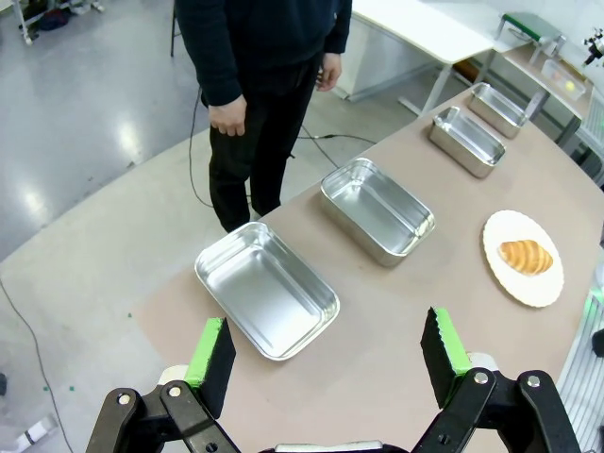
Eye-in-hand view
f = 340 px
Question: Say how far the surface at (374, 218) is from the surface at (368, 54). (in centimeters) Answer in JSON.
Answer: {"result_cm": 178.9}

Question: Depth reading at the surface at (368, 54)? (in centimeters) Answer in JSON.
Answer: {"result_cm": 197.1}

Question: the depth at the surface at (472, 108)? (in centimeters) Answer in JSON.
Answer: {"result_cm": 85.8}

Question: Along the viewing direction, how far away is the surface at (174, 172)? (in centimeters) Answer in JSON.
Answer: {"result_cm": 171.8}

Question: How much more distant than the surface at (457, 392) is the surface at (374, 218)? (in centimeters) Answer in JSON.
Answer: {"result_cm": 52.0}

